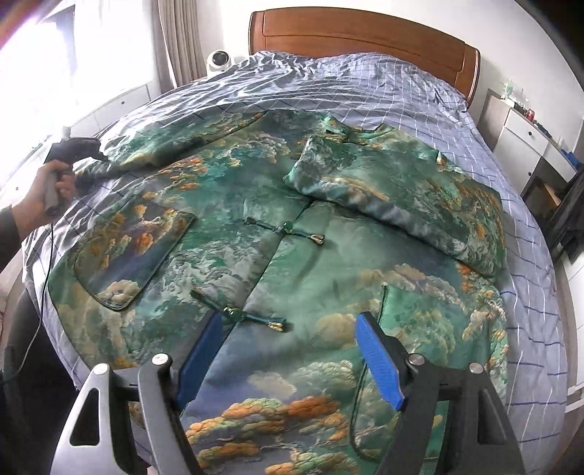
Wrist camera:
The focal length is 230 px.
[INFO] depth reading for the surface at (143,235): 22 centimeters
[INFO] excess range of the surface at (421,155) relative to the surface at (248,413): 23 centimeters
[INFO] range the surface at (248,413) to the surface at (244,300): 9 centimeters
[INFO] depth to the surface at (285,340): 15 centimeters
[INFO] camera distance difference the surface at (281,94) vs the surface at (244,300): 45 centimeters
[INFO] estimated 3D distance, the surface at (421,155) to the surface at (281,94): 53 centimeters
